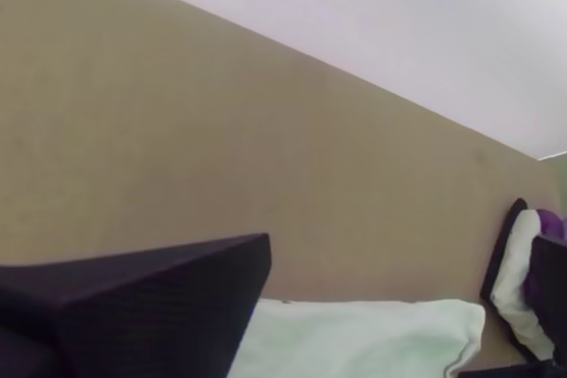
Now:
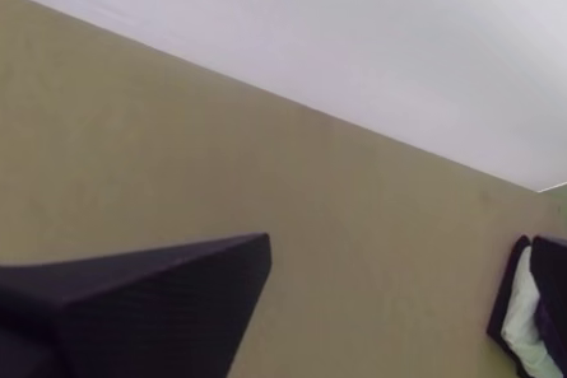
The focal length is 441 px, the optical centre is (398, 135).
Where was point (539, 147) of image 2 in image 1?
[535, 113]
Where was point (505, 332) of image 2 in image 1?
[494, 297]
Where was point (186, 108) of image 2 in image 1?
[177, 52]
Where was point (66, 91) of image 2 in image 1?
[54, 31]
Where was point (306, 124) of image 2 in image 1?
[300, 72]
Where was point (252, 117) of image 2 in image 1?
[245, 63]
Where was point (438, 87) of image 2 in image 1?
[435, 45]
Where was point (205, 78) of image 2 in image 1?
[198, 22]
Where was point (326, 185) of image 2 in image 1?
[319, 135]
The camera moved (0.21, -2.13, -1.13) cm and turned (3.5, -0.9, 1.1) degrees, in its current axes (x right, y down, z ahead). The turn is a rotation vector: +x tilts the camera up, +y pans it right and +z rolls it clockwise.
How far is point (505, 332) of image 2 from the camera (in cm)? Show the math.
In image 1: (494, 297)
Lens distortion: too large to triangulate
Depth ~ 50.1 cm
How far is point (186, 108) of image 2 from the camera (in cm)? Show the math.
In image 1: (177, 52)
Lens distortion: too large to triangulate
Depth ~ 33.1 cm
